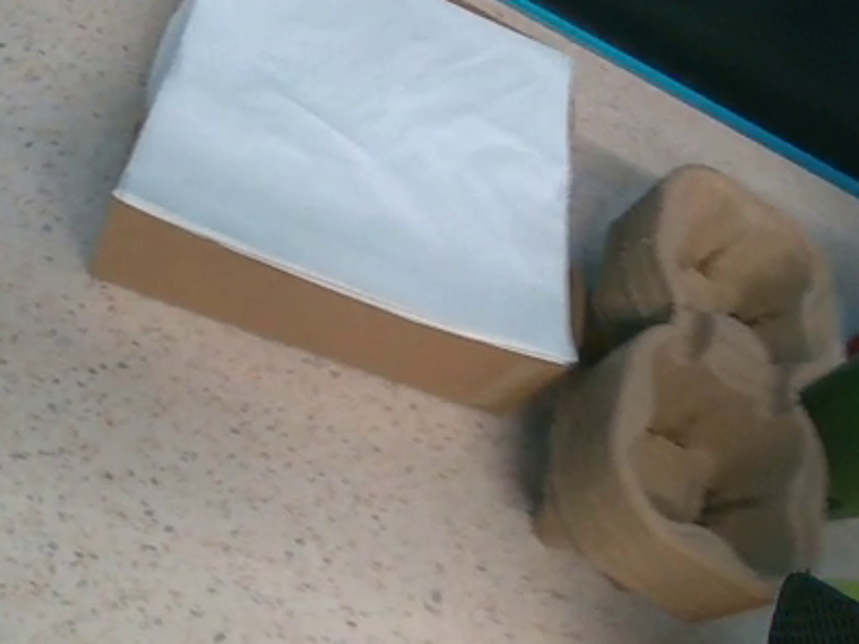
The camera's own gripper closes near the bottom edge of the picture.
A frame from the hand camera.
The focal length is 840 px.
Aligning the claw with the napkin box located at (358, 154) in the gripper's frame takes 0.6 centimeters to the left and 3.2 centimeters down.
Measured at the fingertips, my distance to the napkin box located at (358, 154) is 29.4 centimeters.
